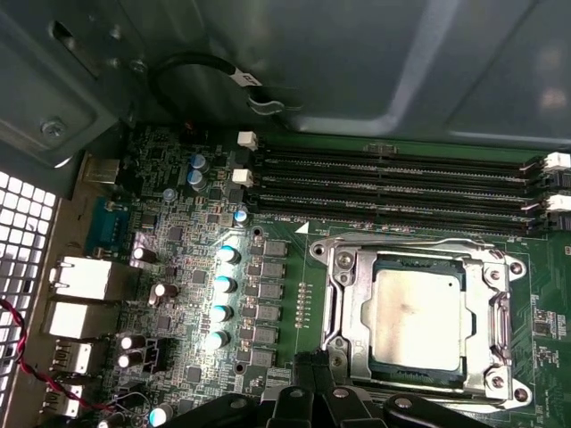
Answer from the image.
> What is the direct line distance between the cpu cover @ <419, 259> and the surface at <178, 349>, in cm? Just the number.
12.5
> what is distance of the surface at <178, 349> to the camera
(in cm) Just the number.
17.1
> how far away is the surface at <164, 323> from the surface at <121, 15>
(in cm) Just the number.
13.4
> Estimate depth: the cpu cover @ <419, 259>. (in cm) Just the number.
17.0
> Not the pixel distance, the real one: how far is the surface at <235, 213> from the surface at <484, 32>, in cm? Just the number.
12.6
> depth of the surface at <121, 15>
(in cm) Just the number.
12.5
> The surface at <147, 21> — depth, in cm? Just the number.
12.8
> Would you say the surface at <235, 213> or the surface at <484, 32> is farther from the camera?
surface at <235, 213>
